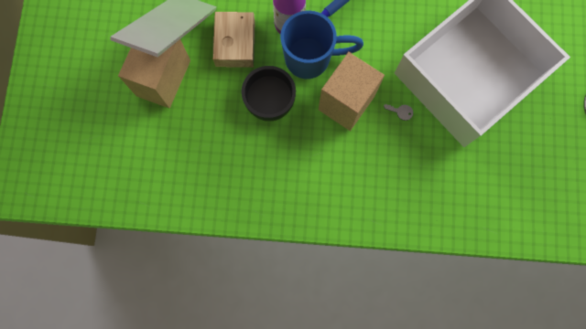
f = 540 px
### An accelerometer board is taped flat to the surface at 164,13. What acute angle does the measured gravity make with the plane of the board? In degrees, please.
46

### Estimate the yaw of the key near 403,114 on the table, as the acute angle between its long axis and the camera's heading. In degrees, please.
62

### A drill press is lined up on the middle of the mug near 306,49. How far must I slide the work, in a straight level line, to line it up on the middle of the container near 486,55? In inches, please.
9.5

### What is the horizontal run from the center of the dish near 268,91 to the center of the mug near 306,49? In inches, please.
3.3

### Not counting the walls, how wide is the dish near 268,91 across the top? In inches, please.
2.7

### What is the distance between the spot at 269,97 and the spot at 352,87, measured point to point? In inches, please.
5.5

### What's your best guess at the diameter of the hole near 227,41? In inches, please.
0.7

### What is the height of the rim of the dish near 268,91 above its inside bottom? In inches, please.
0.9

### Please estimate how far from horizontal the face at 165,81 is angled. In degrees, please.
90

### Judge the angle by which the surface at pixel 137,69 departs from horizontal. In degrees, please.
0

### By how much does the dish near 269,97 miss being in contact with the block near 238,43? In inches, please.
0.6

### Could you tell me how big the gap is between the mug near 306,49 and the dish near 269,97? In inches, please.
0.4

